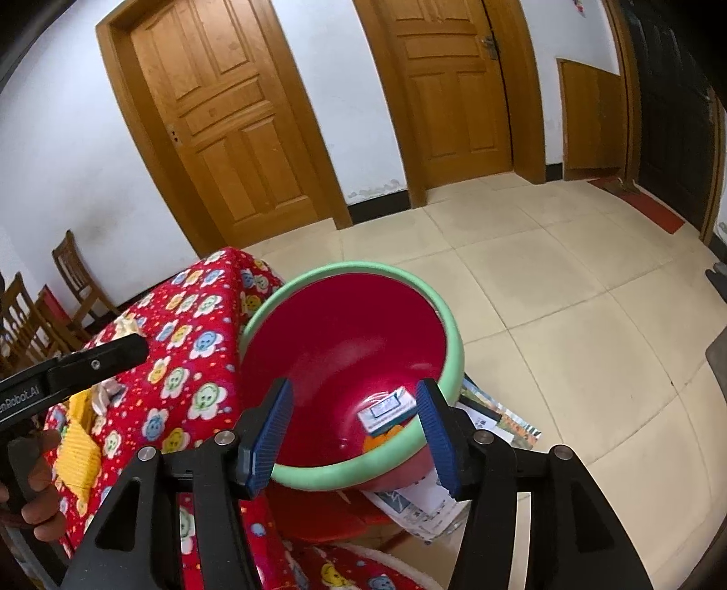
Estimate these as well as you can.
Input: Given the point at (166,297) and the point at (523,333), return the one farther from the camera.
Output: The point at (523,333)
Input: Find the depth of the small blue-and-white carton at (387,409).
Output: 43 centimetres
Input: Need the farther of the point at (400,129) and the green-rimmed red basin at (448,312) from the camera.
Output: The point at (400,129)
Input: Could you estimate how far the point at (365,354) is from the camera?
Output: 42 centimetres
